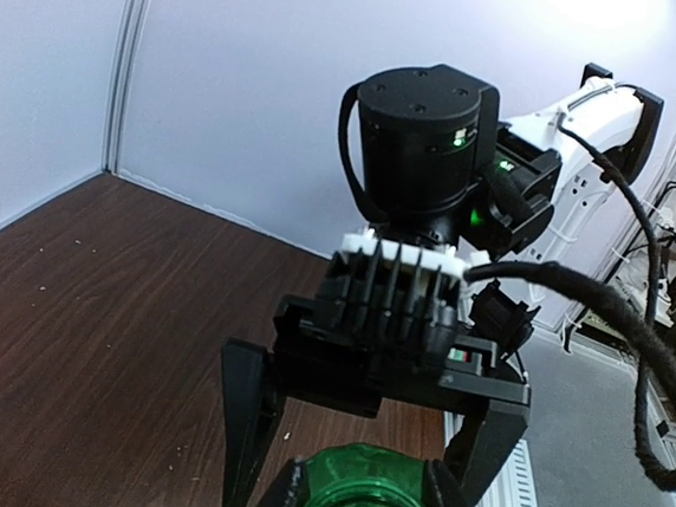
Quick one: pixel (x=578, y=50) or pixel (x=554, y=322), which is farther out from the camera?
pixel (x=554, y=322)
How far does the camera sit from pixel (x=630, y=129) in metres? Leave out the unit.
0.306
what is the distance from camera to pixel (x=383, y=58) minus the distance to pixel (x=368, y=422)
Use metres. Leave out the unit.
0.159
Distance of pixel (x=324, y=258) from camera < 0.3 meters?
no
